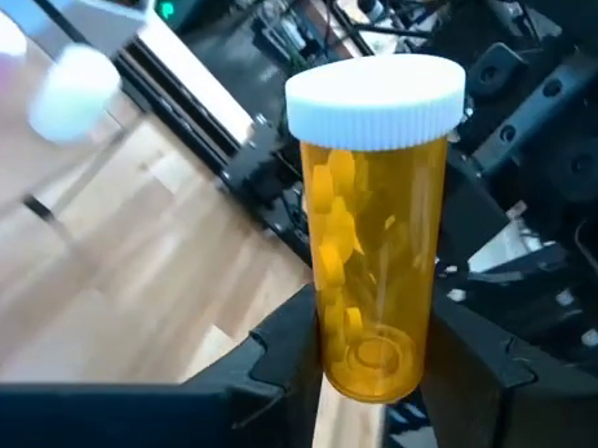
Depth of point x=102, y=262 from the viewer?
The camera is 17.5 inches from point x=102, y=262.
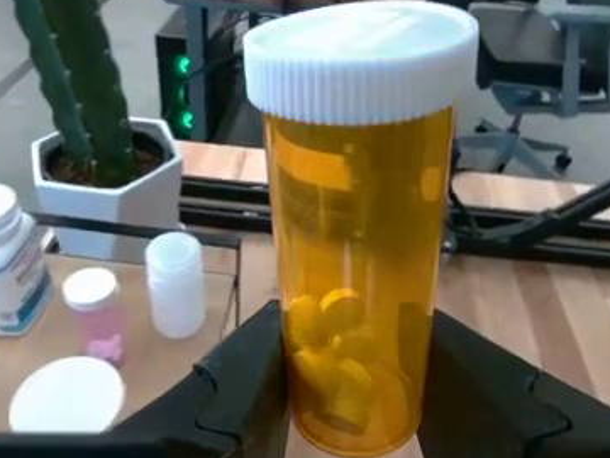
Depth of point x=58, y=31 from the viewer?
The camera is 17.0 inches from point x=58, y=31.
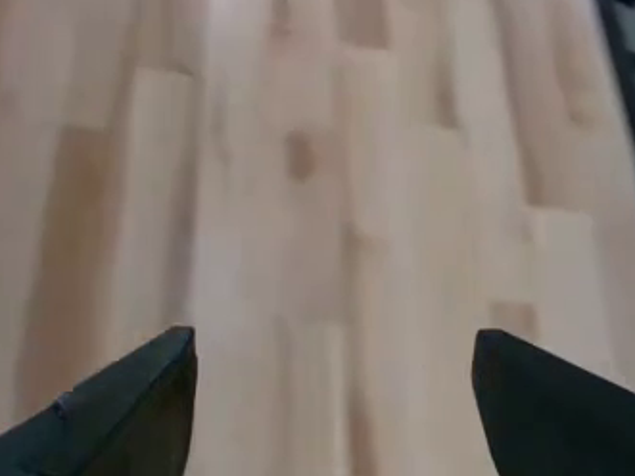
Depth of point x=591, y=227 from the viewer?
The camera is 17.1 inches from point x=591, y=227.
